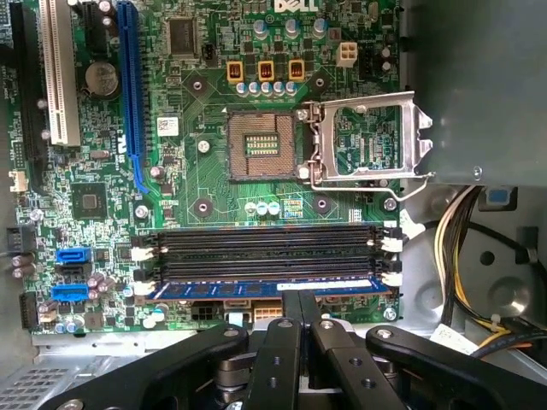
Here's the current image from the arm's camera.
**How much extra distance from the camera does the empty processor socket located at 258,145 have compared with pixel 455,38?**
about 4.8 cm

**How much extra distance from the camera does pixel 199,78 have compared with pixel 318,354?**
about 10.0 cm

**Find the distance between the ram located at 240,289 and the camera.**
about 19.8 cm

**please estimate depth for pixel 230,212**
about 21.5 cm

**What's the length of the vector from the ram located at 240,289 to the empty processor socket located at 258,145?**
about 8.8 cm

